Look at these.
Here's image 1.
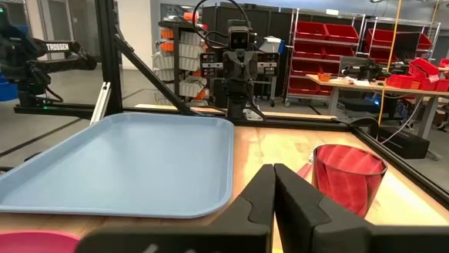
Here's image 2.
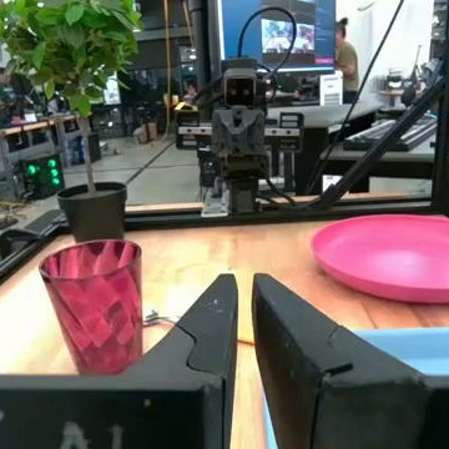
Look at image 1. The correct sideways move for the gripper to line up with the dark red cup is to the right.
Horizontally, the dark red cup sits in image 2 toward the left.
